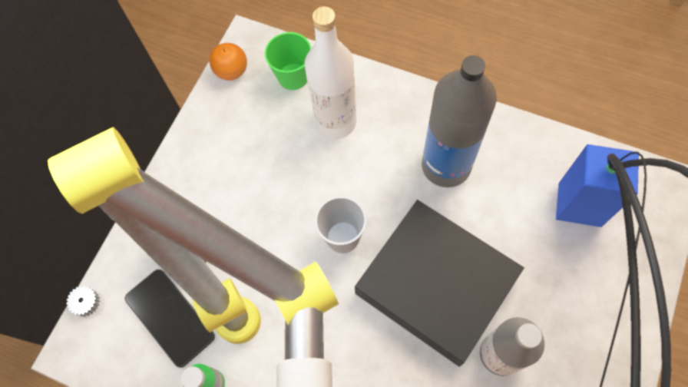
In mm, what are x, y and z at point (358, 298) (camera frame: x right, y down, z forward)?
(23, 170, 1003)

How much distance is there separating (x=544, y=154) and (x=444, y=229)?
0.25 metres

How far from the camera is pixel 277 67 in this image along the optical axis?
114.8 cm

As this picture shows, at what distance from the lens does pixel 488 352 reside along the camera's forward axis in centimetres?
89.3

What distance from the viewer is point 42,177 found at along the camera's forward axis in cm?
136.8

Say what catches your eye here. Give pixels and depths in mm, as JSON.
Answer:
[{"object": "bottle", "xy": [458, 123], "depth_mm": 853}, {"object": "gear", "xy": [83, 301], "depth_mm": 1018}, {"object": "cup", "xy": [341, 223], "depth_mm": 1047}]

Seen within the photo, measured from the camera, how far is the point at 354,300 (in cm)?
100.2

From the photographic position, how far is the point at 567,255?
1.01 meters

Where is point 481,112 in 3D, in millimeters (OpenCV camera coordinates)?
(188, -111, 844)

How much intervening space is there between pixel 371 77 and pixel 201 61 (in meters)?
1.19

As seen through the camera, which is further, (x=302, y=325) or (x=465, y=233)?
(x=465, y=233)

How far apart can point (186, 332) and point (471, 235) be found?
0.48 meters

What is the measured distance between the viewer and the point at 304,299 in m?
0.65

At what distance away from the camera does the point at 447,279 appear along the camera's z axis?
3.126ft

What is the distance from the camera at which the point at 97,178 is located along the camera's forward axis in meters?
0.51

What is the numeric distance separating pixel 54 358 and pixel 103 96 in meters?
0.70

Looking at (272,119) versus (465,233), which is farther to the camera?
(272,119)
